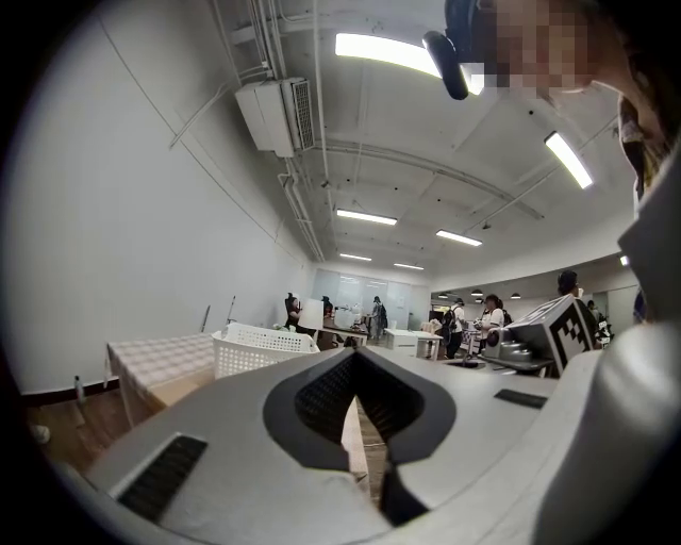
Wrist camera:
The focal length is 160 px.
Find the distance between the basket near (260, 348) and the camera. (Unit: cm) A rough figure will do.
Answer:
40 centimetres
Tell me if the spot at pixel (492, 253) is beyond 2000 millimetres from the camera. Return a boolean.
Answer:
True
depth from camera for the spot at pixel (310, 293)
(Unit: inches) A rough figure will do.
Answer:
216 inches
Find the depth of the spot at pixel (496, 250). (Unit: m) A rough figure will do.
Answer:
3.52 metres
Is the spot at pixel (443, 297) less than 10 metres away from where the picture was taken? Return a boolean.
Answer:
True
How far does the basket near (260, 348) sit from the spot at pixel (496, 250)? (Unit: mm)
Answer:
5335 millimetres
